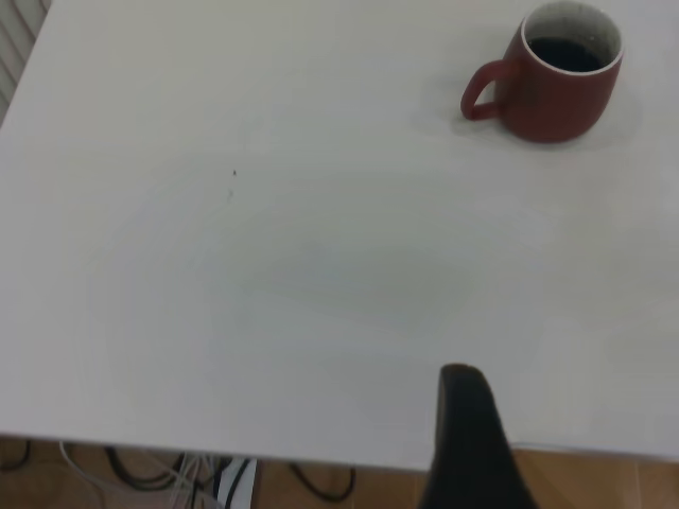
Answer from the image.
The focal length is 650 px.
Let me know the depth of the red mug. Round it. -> Its depth is about 49 cm.
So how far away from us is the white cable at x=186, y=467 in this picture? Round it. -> Maybe 140 cm.
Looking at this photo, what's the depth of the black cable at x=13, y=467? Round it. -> Maybe 144 cm.
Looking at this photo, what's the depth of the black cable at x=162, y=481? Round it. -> It's about 141 cm away.
